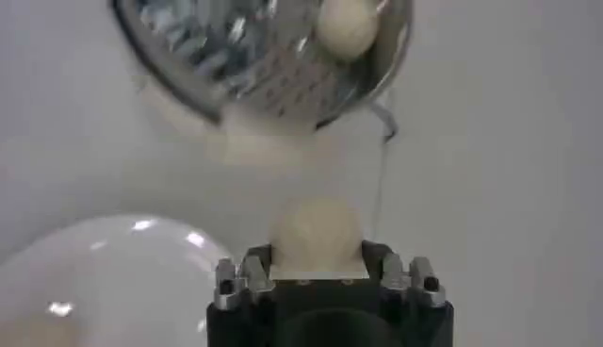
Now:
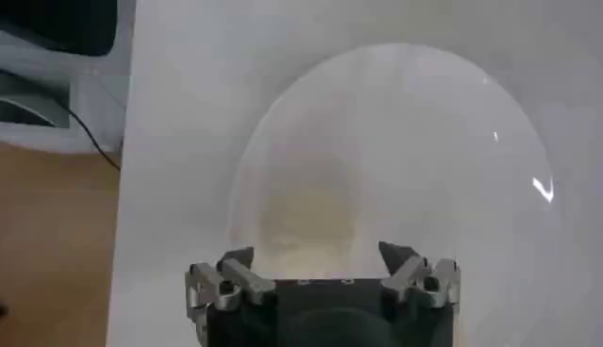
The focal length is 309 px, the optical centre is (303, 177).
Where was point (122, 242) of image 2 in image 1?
out of view
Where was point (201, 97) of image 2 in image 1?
out of view
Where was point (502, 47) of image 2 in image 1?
[240, 208]
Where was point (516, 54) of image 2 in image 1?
[251, 213]
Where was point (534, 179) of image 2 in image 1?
hidden
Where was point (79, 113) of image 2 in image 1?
out of view
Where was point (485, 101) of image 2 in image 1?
[208, 253]
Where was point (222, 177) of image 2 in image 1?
out of view
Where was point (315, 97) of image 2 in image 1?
[57, 250]
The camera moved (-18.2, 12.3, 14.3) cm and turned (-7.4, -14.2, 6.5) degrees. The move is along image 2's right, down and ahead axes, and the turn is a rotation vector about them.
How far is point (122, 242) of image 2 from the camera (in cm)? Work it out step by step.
In image 1: out of view, so can't triangulate
Estimated depth: about 24.6 cm
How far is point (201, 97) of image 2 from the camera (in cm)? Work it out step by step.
In image 1: out of view, so can't triangulate
Estimated depth: about 25.8 cm
